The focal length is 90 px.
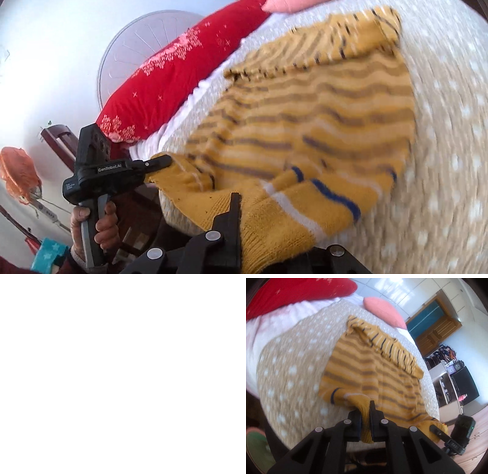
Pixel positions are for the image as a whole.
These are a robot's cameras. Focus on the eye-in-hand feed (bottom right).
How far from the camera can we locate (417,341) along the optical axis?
3.11m

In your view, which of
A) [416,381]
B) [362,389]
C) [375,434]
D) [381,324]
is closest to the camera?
[375,434]

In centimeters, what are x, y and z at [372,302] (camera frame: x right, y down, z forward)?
(4.7, -55.6, 50.7)

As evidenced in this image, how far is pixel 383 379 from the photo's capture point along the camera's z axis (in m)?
0.25

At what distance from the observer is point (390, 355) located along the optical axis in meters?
0.33

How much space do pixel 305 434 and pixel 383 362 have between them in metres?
0.29

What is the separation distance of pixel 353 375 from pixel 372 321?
464 millimetres

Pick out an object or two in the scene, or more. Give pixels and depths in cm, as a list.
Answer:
- wooden door (435, 331): 235.5 cm
- pink cushion (383, 312): 56.8 cm
- small yellow knit sweater (382, 374): 26.1 cm

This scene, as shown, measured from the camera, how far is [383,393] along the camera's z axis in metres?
0.23

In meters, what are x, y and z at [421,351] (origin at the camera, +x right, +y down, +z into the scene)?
(2.031, -0.999, 2.837)

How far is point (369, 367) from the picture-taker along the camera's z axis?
23.1 cm

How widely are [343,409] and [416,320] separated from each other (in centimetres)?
361.6

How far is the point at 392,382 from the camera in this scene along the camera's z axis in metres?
0.27

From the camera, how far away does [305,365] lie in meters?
0.15

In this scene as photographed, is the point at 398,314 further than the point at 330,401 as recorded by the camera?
Yes

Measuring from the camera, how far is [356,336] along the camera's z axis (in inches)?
11.49

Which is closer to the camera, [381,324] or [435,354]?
[381,324]

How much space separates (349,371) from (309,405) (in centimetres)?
10.9
